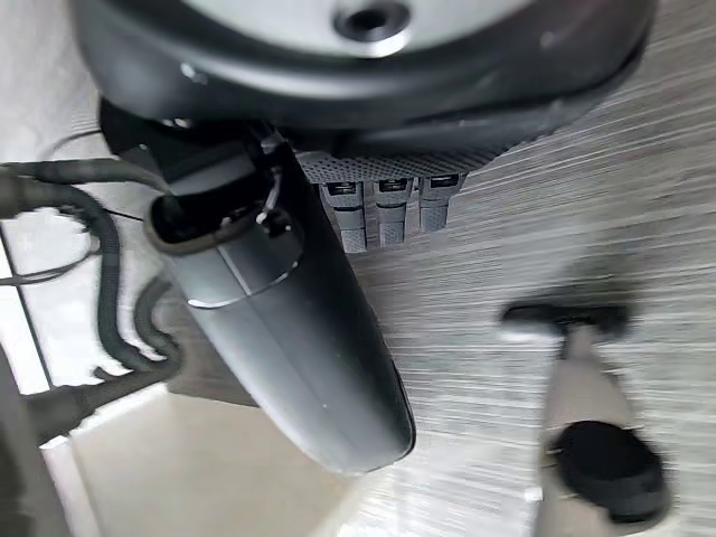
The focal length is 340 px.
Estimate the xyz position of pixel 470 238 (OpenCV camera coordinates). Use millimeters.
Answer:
(216, -77, 640)

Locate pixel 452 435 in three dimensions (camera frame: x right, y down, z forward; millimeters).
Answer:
(213, 346, 749)

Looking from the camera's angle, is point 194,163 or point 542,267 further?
point 542,267

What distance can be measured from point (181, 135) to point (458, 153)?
49 millimetres

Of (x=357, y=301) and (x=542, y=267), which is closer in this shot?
(x=357, y=301)

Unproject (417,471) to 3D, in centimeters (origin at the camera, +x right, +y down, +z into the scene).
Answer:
(14.9, 46.7, 82.2)

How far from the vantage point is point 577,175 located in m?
0.527

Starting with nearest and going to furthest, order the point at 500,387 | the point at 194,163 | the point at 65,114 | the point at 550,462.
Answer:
the point at 194,163 < the point at 550,462 < the point at 500,387 < the point at 65,114

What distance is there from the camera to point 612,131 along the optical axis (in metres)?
0.491

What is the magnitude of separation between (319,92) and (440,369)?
0.748 meters

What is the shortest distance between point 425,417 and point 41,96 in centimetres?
159.9

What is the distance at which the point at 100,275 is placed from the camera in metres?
0.629

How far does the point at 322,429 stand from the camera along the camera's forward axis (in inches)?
3.20

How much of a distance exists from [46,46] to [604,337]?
68.36 inches

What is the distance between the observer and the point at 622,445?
288mm

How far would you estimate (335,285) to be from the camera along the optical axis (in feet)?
0.234

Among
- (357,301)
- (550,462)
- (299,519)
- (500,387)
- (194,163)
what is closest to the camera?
(194,163)

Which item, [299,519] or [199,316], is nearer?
[199,316]

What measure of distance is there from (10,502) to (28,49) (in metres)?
1.520

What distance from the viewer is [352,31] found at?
1.56 inches

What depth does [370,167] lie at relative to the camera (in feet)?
0.239

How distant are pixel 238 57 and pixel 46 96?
63.41 inches

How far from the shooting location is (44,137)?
117.9 cm
